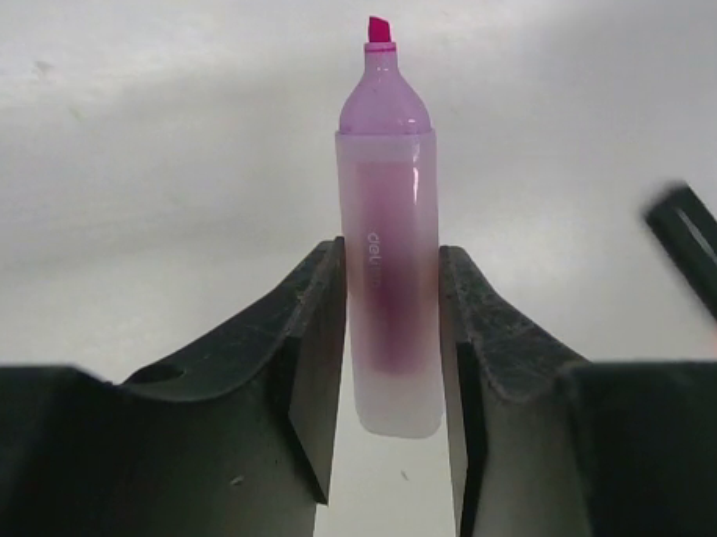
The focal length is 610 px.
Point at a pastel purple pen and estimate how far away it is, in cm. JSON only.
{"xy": [387, 144], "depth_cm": 12.9}
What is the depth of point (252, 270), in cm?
23.1
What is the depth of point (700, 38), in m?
0.257
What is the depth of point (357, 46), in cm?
22.7
